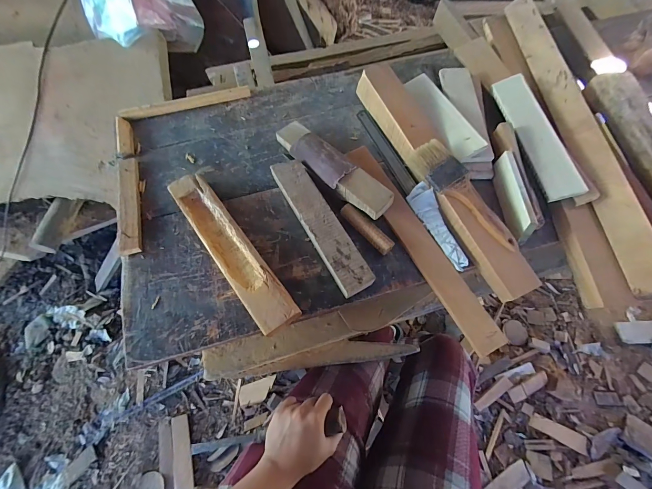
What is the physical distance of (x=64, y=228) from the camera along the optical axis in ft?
3.335

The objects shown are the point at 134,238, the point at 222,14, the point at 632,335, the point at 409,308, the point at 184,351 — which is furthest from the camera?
the point at 222,14

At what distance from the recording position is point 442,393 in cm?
50.1

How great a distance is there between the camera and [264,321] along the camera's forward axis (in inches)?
14.28

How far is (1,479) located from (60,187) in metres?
0.868

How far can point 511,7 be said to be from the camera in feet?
1.949

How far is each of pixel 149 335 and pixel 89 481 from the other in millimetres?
868

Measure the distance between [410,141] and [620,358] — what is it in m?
1.153

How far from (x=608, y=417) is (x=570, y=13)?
3.591 ft

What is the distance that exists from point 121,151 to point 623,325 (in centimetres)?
153.9

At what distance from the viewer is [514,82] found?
20.01 inches

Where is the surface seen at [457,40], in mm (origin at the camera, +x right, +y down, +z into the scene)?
(299, -464, 700)

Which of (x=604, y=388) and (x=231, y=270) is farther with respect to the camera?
(x=604, y=388)

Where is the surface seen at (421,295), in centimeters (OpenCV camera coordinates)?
(15.6, 8.4, 50.2)

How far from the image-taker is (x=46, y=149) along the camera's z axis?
976 mm

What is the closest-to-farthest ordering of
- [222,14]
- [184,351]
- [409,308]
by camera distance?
[184,351] → [409,308] → [222,14]

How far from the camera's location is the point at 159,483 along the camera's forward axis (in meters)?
0.866

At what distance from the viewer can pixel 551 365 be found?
1008mm

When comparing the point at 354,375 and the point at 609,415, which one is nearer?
the point at 354,375

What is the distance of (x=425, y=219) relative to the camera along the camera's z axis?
17.32 inches

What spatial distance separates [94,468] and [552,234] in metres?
1.276

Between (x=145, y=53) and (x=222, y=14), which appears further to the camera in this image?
(x=222, y=14)

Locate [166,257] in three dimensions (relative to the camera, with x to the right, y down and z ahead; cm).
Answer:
(-22.2, 1.9, 42.7)
